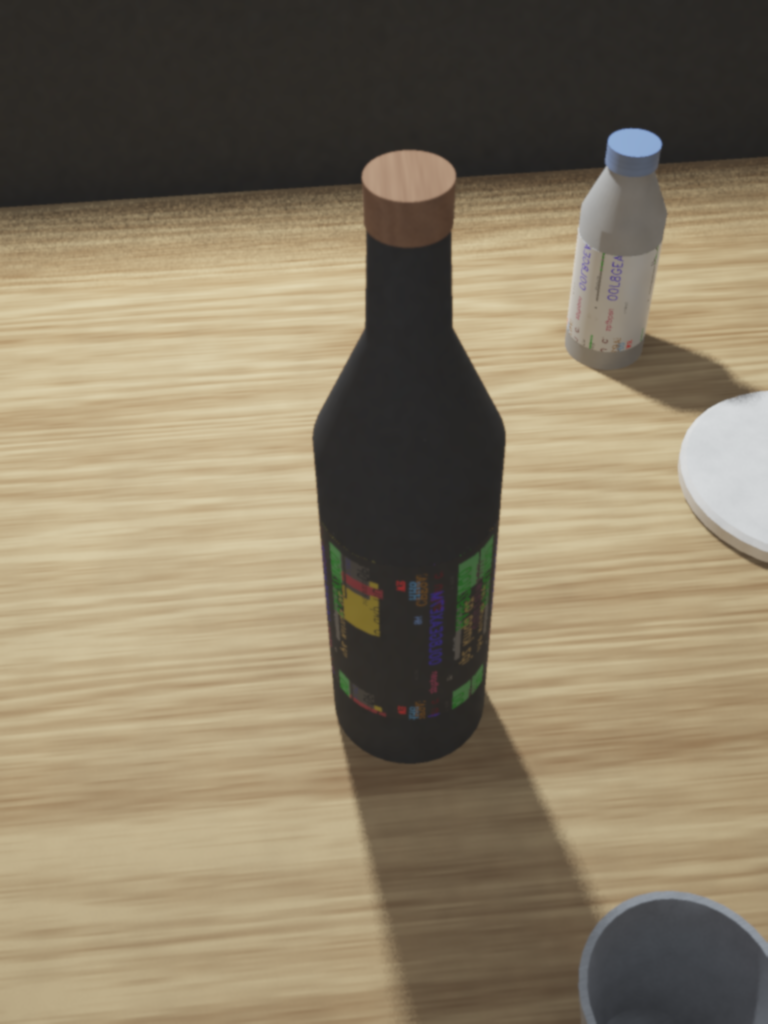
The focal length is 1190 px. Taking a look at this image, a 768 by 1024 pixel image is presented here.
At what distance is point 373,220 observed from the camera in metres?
0.38

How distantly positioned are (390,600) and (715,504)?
265 millimetres

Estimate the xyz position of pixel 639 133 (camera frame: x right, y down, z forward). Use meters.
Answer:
(0.147, -0.217, 0.685)

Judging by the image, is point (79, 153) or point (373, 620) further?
point (79, 153)

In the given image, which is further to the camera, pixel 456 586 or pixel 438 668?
pixel 438 668

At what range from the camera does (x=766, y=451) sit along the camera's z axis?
2.295 feet

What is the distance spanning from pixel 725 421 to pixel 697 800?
25.1cm

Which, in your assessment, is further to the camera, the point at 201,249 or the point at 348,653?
the point at 201,249

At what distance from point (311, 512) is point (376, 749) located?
16.7 centimetres

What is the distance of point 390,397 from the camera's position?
42.6 cm

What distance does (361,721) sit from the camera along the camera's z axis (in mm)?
566

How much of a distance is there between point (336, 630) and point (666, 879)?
18.7cm

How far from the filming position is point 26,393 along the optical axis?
76.5 centimetres

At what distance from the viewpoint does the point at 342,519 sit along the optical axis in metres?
0.46

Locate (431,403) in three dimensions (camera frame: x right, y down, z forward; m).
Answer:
(0.017, -0.039, 0.427)

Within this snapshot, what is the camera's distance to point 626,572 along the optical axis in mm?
658

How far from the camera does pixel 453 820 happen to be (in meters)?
0.56
